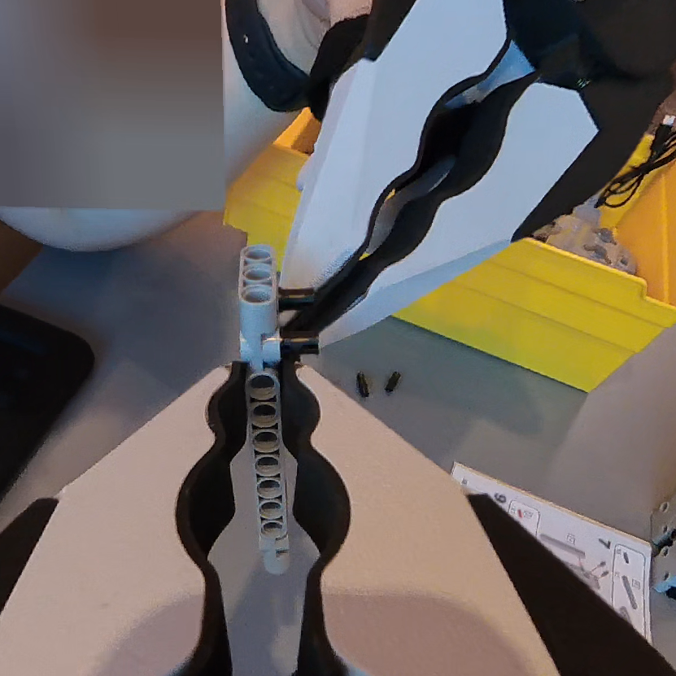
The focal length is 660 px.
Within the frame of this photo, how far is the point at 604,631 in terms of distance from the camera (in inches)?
2.93

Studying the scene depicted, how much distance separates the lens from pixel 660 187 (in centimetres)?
54.7

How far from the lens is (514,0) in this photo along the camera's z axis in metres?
0.195

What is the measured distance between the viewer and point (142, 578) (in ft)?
0.250

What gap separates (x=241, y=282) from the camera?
13.2 cm

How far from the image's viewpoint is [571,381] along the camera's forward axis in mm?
475

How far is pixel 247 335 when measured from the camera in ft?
0.425

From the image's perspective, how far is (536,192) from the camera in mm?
189

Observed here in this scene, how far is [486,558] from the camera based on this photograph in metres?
0.083
